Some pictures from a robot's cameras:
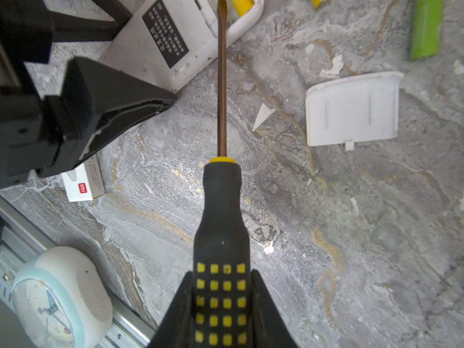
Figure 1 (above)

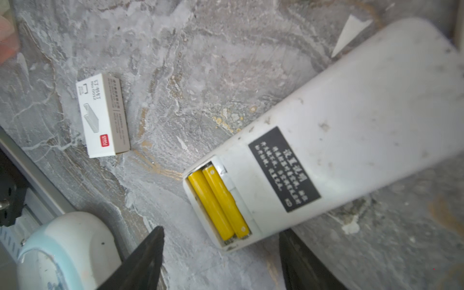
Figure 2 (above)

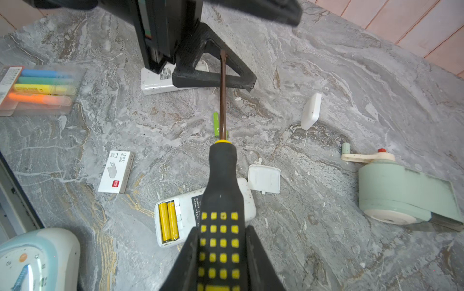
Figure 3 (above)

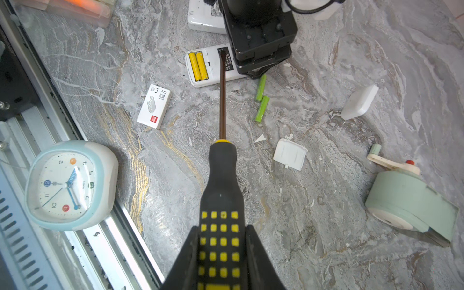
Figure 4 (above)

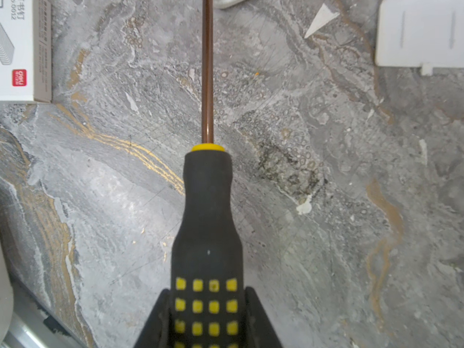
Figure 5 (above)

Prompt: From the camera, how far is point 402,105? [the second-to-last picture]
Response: 29.3 cm

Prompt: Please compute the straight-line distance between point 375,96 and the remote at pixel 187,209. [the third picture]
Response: 40.3 cm

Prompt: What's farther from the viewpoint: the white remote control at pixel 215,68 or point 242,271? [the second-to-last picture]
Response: the white remote control at pixel 215,68

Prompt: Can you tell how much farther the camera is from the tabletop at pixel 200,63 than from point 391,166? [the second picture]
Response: 4.2 cm

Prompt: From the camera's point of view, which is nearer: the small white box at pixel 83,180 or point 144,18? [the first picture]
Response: point 144,18

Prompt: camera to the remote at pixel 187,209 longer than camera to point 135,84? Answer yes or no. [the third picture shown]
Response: no

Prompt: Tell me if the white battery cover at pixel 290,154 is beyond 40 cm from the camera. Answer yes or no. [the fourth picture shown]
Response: no

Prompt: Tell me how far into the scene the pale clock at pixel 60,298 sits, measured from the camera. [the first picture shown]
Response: 16.7 cm

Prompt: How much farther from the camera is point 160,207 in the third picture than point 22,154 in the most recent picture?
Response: 7.9 cm

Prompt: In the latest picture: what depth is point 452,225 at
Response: 14.2 cm

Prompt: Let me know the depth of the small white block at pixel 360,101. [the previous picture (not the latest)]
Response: 25.3 cm

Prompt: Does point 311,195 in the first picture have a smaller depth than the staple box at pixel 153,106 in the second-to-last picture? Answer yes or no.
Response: yes

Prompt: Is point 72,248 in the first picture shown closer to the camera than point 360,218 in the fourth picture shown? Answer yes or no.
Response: yes

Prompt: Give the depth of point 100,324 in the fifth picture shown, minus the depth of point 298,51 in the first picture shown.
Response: 2.0 cm

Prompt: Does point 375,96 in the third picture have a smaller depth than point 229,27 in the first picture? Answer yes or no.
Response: no

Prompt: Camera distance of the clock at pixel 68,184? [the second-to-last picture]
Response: 20.0 cm

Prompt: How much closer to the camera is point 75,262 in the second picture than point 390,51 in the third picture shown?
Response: 25.3 cm

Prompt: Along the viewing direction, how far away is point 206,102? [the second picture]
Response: 10.9 cm

